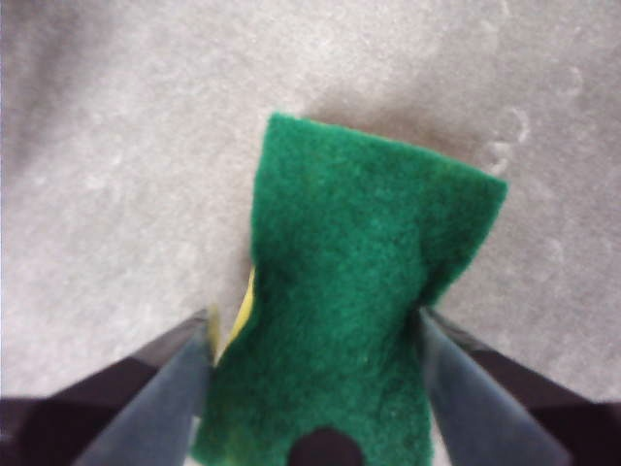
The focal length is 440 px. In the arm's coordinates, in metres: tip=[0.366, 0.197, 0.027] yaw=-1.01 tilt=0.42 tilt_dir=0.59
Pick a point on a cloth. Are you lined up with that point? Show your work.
Cloth: pixel (359, 292)
Where the gripper would land: (317, 316)
Offset right in the image ≈ 0.010 m
Offset up in the image ≈ 0.009 m
Image right, in the arm's axes = (cos(yaw), sin(yaw)) = (cos(-1.01), sin(-1.01)) = (0.532, -0.847)
Image up, in the arm's axes = (-sin(yaw), cos(yaw)) = (0.847, 0.532)
Move = offset right × image right + offset up × image up = 0.010 × (0.532, -0.847) + 0.009 × (0.847, 0.532) = (0.013, -0.004) m
New position = tip + move = (0.366, 0.197) + (0.013, -0.004) = (0.379, 0.193) m
Length of the move = √(0.013² + (-0.004)²) = 0.014 m
Lined up (within 0.02 m)? 0.014 < 0.02, so yes
